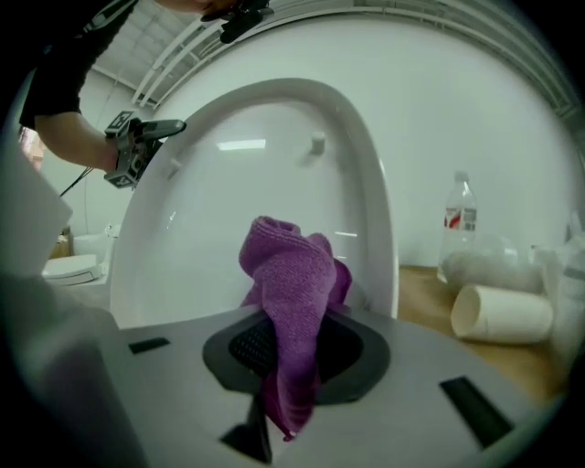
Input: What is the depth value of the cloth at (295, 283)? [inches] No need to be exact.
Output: 3 inches.
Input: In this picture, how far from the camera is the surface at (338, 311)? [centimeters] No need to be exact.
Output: 8 centimeters.
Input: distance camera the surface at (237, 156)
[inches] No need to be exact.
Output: 7 inches.
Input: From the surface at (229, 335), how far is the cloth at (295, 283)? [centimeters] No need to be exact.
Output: 4 centimeters.
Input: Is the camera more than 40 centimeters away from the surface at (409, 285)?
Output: No.
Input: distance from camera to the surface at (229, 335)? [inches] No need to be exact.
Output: 2 inches.
